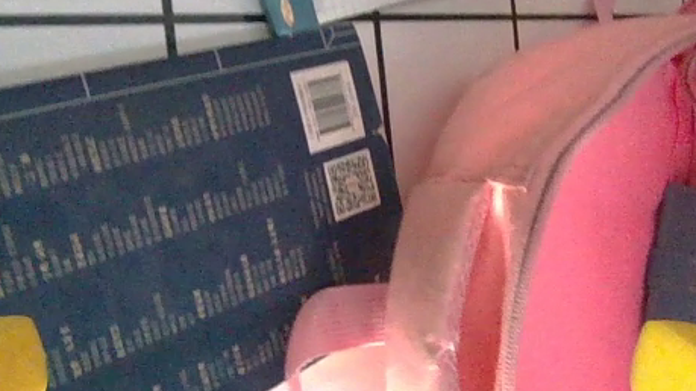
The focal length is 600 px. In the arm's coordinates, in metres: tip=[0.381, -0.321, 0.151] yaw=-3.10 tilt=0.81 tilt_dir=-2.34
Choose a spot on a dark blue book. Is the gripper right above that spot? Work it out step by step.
Dark blue book: at (105, 218)
Going straight down, the gripper lands at: (103, 255)
Error right in the image: about 0.001 m
Error up in the image: about 0.011 m
Image right, in the arm's axes = (cos(yaw), sin(yaw)) = (cos(-3.10), sin(-3.10)) = (-0.999, -0.042)
Image up, in the arm's axes = (-sin(yaw), cos(yaw)) = (0.042, -0.999)
Move = error right * image right + error up * image up = 0.001 * (-0.999, -0.042) + 0.011 * (0.042, -0.999) = (-0.001, -0.011) m
Goal = tip + move = (0.381, -0.321) + (-0.001, -0.011) = (0.380, -0.332) m
Length of the move = sqrt((-0.001)^2 + (-0.011)^2) = 0.011 m
Lined up (within 0.02 m)? 0.011 < 0.02, so yes
